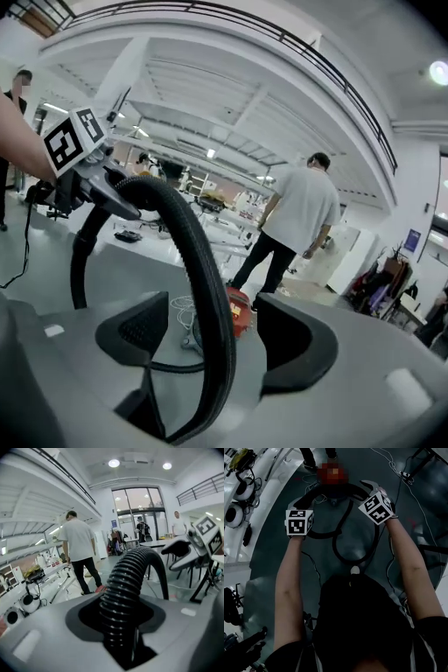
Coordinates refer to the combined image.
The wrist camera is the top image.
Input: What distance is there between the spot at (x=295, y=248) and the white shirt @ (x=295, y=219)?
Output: Around 0.23 m.
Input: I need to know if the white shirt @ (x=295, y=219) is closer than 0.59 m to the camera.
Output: nope
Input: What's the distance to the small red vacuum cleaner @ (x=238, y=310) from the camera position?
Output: About 0.65 m.
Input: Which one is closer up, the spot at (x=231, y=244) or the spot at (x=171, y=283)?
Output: The spot at (x=171, y=283) is closest.
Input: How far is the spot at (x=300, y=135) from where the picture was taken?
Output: That's 2.18 m.
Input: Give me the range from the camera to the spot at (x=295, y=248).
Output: Estimated at 1.02 m.
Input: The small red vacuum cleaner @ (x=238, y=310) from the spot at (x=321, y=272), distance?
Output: Close to 3.71 m.
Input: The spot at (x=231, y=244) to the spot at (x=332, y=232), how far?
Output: It comes to 3.43 m.
